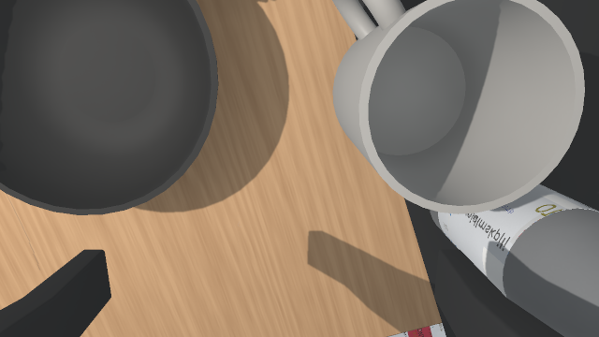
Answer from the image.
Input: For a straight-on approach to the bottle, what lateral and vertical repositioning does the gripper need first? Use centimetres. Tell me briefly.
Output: Translate 8.9 cm right and 0.4 cm up.
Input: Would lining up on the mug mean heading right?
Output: Yes.
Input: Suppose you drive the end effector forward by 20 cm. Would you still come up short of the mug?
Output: No.
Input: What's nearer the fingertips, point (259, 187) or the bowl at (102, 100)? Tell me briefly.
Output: Point (259, 187).
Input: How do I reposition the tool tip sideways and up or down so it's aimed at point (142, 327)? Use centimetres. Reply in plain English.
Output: Needs 8.9 cm left and 9.4 cm down to point at point (142, 327).
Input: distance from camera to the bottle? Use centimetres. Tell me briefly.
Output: I'd say 13.3 cm.
